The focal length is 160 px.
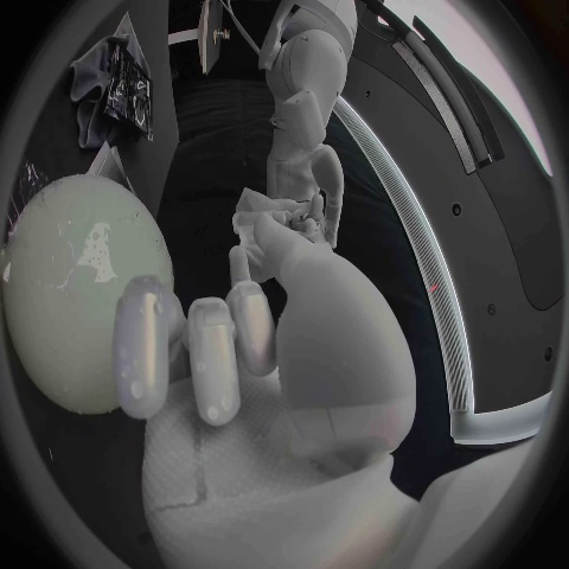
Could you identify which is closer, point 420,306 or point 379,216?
point 420,306

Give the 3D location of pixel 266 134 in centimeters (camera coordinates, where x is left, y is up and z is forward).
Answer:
(11.3, 95.8, 105.8)

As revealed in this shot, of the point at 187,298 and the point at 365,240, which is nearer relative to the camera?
the point at 187,298

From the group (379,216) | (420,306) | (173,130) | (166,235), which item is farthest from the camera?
(379,216)

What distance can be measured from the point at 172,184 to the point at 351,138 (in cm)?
176.7

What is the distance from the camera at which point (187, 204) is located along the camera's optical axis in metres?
0.698

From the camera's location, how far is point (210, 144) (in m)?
0.903

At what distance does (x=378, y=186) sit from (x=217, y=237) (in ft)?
4.267

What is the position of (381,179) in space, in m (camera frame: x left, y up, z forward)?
(-0.918, 0.765, 1.165)

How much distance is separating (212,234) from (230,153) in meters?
0.561

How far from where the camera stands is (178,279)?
576 mm

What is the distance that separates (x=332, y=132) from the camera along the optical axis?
4.377 feet

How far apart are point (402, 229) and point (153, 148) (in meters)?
1.456

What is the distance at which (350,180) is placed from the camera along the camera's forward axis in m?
1.042

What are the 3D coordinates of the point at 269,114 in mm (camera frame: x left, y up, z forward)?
(103, 1318, 1208)

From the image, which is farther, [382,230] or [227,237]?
[382,230]

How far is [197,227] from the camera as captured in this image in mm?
671

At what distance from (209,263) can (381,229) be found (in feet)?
3.420

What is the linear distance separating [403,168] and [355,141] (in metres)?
0.621

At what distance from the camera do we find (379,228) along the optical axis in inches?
36.24

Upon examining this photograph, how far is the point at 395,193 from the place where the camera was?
41.86 inches

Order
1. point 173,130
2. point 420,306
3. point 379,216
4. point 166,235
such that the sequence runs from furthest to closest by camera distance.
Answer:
point 379,216, point 420,306, point 166,235, point 173,130

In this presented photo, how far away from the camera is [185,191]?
719mm
